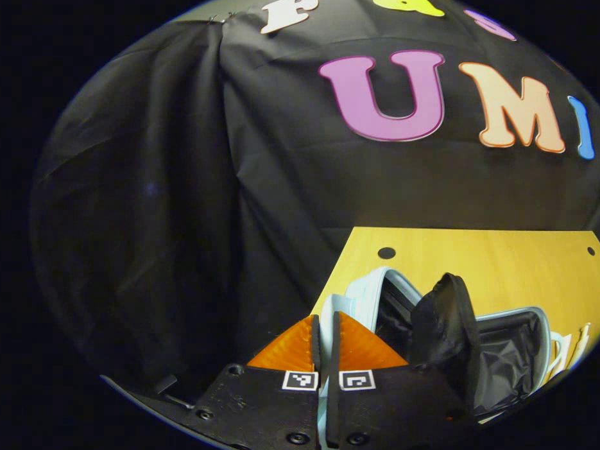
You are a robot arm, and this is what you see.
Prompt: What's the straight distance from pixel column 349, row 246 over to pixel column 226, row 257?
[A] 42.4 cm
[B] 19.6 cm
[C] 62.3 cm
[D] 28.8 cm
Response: [A]

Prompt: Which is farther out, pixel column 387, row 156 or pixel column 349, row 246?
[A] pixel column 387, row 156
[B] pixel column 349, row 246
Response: [B]

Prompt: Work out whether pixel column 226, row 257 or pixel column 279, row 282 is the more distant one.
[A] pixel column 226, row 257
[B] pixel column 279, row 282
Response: [B]

